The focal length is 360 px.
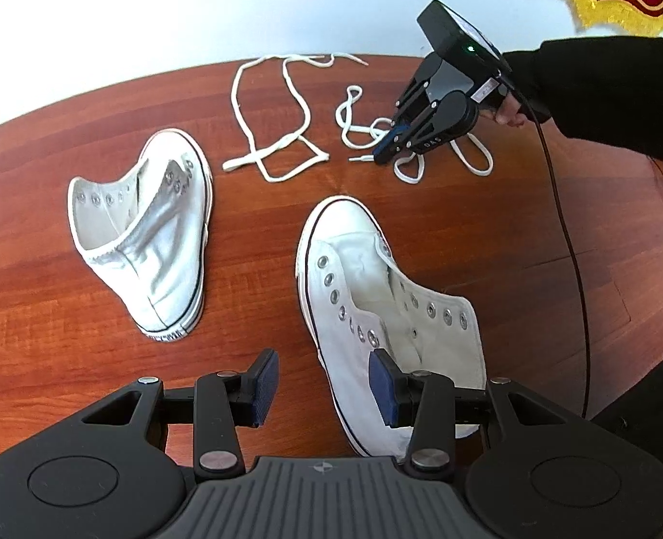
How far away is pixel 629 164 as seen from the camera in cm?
60.4

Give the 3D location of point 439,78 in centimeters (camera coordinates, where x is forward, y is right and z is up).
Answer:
(33.0, 11.3, 19.9)

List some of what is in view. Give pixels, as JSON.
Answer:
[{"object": "white lace", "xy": [356, 129]}, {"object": "black cable", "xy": [569, 241]}]

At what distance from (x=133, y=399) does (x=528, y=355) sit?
37.4 centimetres

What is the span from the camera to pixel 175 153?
0.36m

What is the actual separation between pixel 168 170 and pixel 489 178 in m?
0.41

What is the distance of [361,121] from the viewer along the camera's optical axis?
0.49 meters

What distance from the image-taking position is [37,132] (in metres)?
0.42

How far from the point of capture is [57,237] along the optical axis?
33.5 centimetres

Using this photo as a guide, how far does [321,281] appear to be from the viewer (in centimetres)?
30.1

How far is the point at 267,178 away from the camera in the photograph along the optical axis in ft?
1.33

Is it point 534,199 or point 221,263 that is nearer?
point 221,263

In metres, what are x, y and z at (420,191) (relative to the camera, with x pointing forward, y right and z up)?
(0.432, 0.110, 0.096)

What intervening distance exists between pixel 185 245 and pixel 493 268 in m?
0.33

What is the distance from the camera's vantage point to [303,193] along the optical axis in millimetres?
406

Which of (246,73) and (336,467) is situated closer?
(336,467)

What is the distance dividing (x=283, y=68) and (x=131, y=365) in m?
0.50

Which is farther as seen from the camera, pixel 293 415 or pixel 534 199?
pixel 534 199
